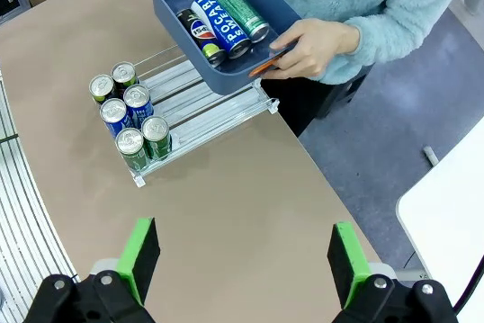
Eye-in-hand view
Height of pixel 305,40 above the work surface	30.8 cm
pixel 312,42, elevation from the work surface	31.0 cm
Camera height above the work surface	69.8 cm
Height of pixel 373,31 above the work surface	29.5 cm
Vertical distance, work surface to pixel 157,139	13.5 cm
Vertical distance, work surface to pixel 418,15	33.2 cm
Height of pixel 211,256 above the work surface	0.0 cm
